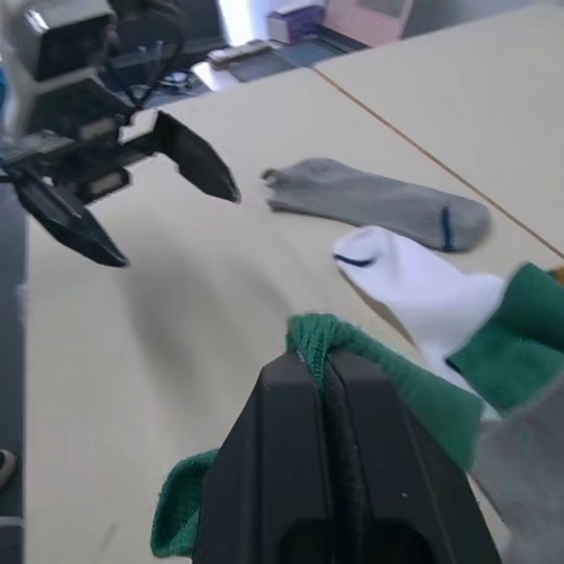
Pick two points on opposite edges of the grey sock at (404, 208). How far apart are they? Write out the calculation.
True span ≈ 21.0 cm
Edge pixels: (263, 175), (489, 229)
Span in the image = √((489 - 263)² + (229 - 175)²) = 232 px
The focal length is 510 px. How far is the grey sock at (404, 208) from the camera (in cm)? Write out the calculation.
Distance from the camera = focal length × true span / span in the image = 510 × 21.0 / 232 = 46.2 cm
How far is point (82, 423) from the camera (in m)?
0.313
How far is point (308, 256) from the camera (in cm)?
40.3
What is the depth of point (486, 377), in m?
0.285
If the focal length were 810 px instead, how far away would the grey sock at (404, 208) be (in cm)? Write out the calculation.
Distance from the camera = focal length × true span / span in the image = 810 × 21.0 / 232 = 73.3 cm
